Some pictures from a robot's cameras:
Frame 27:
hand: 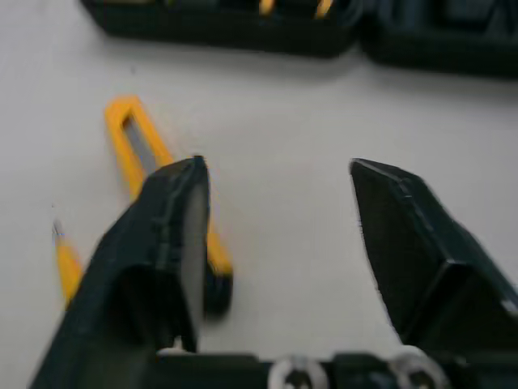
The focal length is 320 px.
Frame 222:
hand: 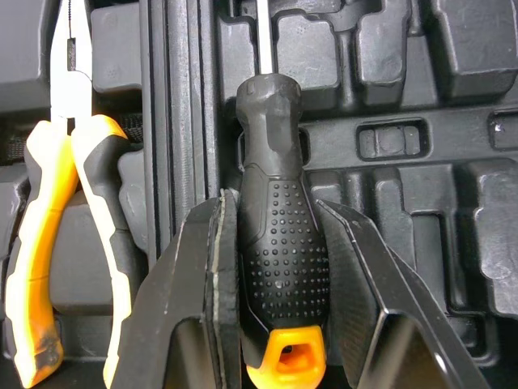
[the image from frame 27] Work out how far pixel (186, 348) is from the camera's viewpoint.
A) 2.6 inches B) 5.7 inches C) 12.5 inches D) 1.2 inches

A

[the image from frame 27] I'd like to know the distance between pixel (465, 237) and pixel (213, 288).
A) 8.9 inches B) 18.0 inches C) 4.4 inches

C

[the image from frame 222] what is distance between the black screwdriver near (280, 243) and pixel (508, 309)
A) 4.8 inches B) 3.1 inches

B

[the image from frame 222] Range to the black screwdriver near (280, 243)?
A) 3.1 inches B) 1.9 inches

A

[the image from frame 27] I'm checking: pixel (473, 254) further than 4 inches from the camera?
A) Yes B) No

B

